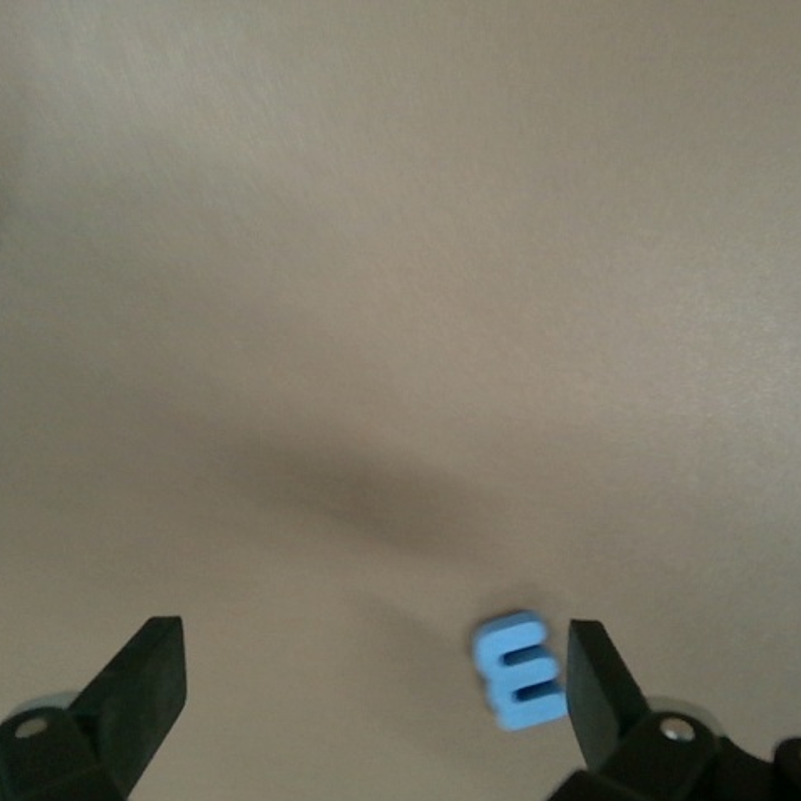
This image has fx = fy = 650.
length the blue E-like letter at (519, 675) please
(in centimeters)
roughly 3.8 cm

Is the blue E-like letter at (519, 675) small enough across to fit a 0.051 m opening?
yes

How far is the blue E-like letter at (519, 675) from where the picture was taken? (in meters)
roughly 0.213 m

